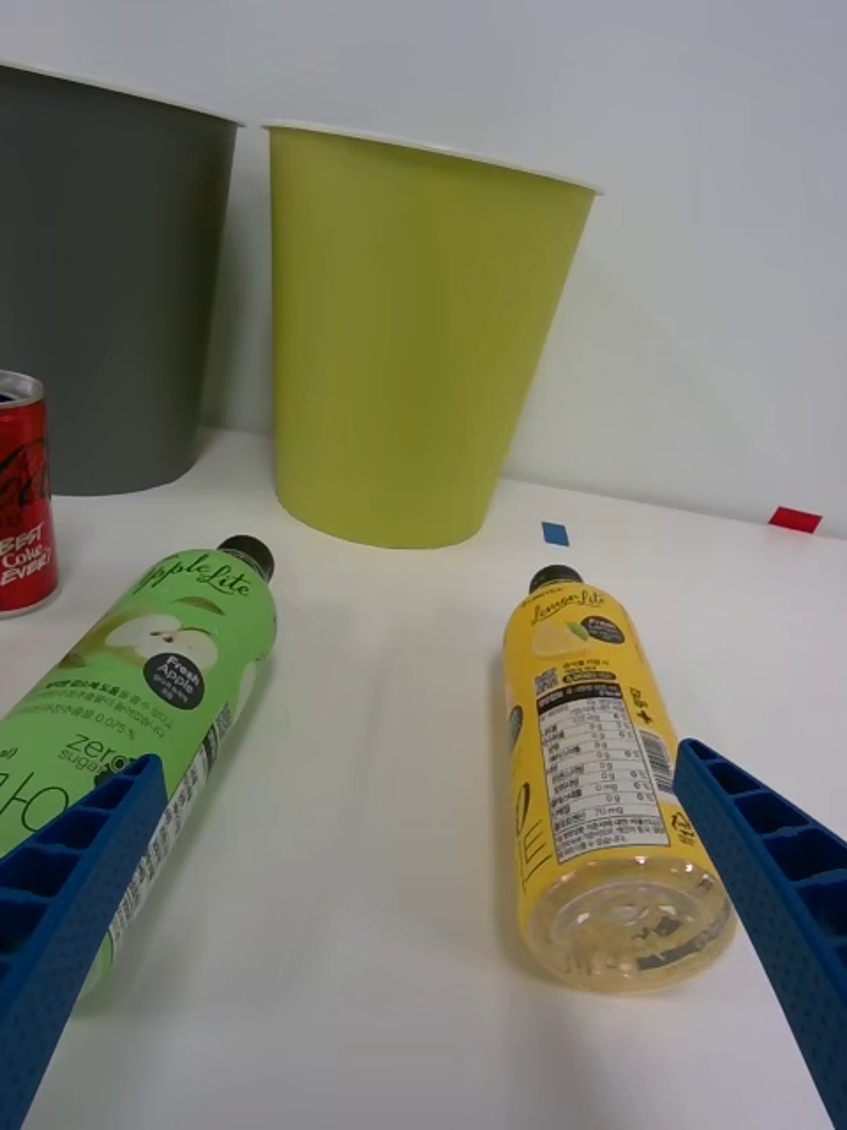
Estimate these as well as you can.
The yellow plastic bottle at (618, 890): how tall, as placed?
About 6.5 cm.
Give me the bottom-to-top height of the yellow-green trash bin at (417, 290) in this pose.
About 22.2 cm.
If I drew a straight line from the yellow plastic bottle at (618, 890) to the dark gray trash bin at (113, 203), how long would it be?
About 39.3 cm.
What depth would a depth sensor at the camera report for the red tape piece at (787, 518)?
About 62.7 cm.
